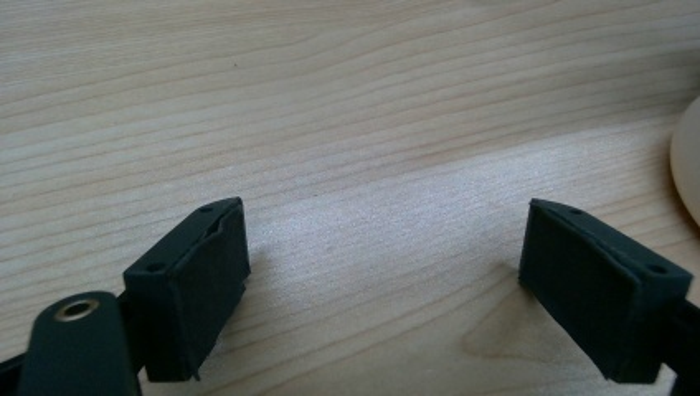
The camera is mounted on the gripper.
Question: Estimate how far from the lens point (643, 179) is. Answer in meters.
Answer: Point (643, 179) sits about 0.118 meters away.

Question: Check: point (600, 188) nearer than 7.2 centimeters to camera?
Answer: nope

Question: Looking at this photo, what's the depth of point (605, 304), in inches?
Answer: 2.6 inches or so.

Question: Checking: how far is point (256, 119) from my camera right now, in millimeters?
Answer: Roughly 129 millimeters from the viewpoint.

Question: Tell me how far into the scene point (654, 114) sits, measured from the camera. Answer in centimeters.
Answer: 13.2 centimeters or so.

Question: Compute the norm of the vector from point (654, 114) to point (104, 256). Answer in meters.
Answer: I'd say 0.192 meters.

